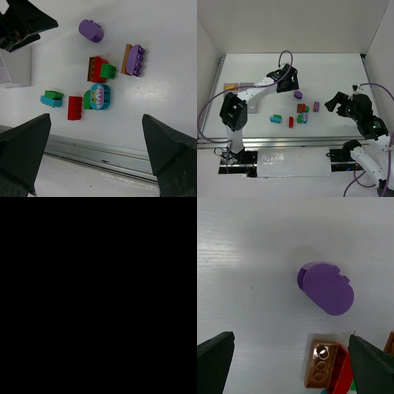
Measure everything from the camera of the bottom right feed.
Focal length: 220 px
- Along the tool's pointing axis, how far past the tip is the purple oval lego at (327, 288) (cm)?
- around 8.3 cm
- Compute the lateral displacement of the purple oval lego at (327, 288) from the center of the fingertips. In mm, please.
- 35 mm to the right
